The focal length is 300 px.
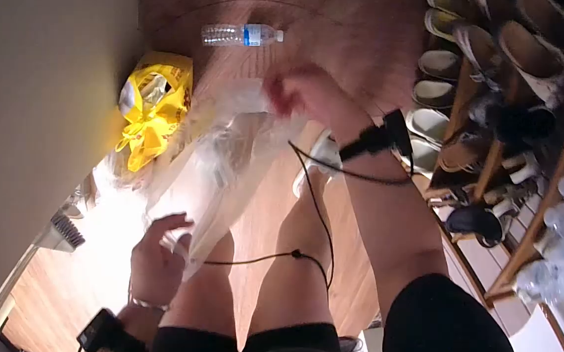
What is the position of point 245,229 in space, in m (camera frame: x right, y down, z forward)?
(-0.137, 0.200, 1.125)

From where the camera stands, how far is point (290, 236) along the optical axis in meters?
0.70

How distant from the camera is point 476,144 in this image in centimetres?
70.9

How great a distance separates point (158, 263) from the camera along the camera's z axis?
38.4cm

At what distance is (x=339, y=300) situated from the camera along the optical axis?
1441mm

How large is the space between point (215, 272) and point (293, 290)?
161mm

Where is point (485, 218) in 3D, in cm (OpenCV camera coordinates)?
(66.1, 13.6, 81.2)

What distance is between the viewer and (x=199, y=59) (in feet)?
2.67

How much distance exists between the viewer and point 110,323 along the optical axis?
12.09 inches

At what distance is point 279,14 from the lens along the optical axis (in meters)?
0.78

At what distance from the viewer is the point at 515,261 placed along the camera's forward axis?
48.1cm

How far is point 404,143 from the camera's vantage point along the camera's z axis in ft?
1.39

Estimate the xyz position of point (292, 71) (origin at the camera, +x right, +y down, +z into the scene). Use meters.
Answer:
(0.018, -0.147, 0.413)
